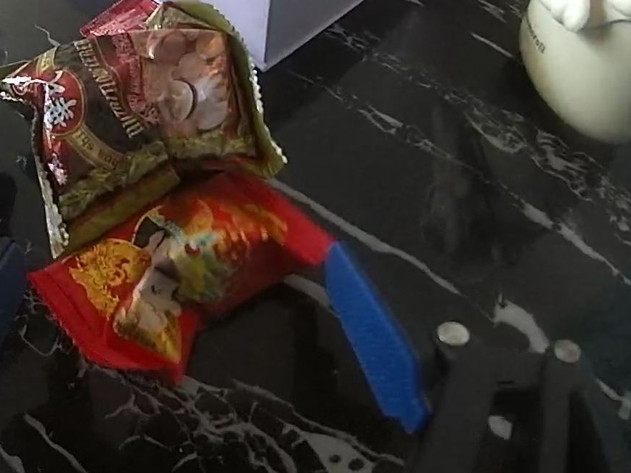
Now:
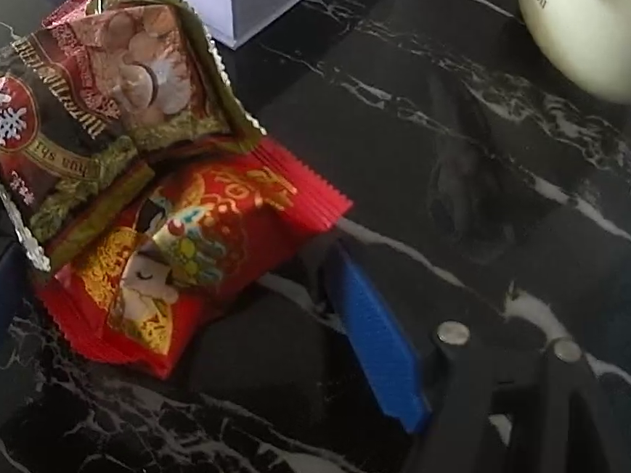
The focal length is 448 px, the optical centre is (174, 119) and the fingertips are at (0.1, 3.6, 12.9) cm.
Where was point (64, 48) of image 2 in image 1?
[120, 54]
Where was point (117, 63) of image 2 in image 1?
[165, 76]
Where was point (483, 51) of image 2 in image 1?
[484, 87]
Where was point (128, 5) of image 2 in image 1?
[184, 26]
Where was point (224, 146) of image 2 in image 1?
[246, 167]
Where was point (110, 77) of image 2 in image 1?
[157, 88]
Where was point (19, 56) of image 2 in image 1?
[78, 54]
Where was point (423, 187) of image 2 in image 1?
[419, 208]
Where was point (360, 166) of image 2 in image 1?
[366, 185]
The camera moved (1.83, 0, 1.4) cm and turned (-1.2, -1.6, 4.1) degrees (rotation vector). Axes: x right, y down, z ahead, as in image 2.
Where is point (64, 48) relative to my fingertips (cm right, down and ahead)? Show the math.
In image 1: (120, 54)
Lens distortion: small
Corrected for the turn = (120, 54) rotated by (1.2, 1.6, -4.1) degrees = (128, 48)
Parallax in x = 128 - 64 = 64 px
Pixels from centre = 128 - 174 = -46 px
Depth = (focal length * move right - pixels from centre * move ahead) / parallax = (448 * 1.83 - (-46) * 1.4) / 64 = (819.84 - (-64.4)) / 64 = 884.24 / 64 = 13.8 cm
Right of the camera: about -3.5 cm
Down from the camera: about -2.3 cm
From the fingertips = (right, down, depth) - fingertips = (-3.5, -2.3, 13.8) - (0.1, 3.6, 12.9) = (-3.6, -5.9, 0.9) cm
If I closed now, would that point be between the fingertips? no
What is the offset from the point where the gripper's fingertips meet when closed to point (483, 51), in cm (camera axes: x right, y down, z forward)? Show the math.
In image 1: (484, 87)
Lens distortion: too large to triangulate
Estimated depth: about 16.4 cm
Right of the camera: about 13.8 cm
Down from the camera: about -3.1 cm
From the fingertips = (right, down, depth) - fingertips = (13.8, -3.1, 16.4) - (0.1, 3.6, 12.9) = (13.7, -6.7, 3.5) cm
If I closed now, would that point be between the fingertips? no
